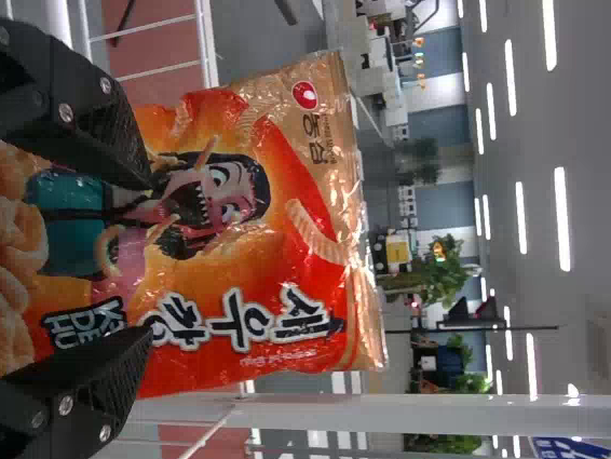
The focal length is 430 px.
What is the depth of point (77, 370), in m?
0.119
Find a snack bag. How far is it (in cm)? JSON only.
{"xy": [233, 258], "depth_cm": 19.1}
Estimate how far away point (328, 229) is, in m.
0.206
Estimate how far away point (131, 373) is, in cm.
13.8
